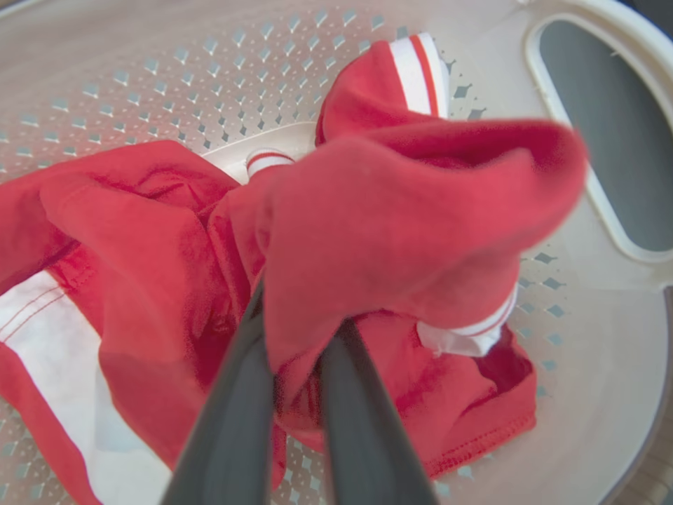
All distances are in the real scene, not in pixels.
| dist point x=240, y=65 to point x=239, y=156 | 7.9 centimeters |
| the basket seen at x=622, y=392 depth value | 14.1 centimeters |
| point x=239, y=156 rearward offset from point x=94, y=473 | 7.2 centimeters |
